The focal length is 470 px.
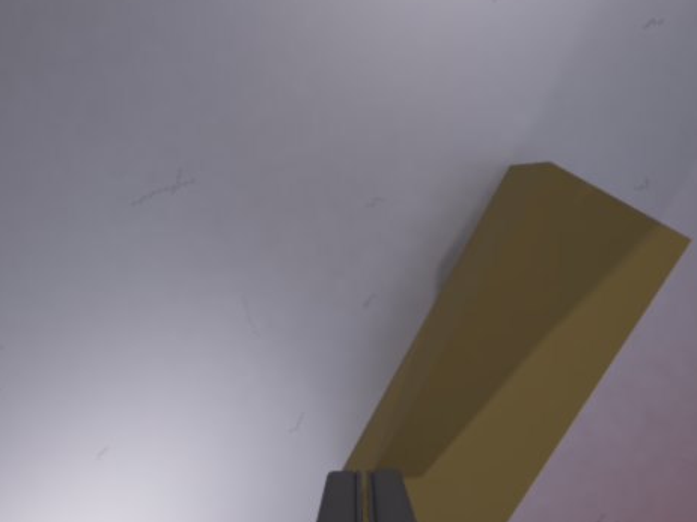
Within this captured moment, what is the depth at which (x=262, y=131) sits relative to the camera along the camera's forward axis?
10.1cm

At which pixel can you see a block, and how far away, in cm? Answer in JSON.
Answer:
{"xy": [512, 355], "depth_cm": 8.8}

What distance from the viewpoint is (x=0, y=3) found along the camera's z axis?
0.097 meters

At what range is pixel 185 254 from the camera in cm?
10.5

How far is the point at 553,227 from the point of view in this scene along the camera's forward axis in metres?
0.084

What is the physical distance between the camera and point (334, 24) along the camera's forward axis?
98mm

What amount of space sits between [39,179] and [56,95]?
18 mm

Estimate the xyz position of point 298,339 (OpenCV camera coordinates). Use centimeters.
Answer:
(-1.1, 1.8, 10.9)

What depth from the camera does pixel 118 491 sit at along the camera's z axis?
0.115 metres

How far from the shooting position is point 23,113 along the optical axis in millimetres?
100

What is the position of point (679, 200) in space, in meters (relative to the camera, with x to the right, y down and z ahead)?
(0.073, -0.013, 0.104)

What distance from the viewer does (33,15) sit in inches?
3.84
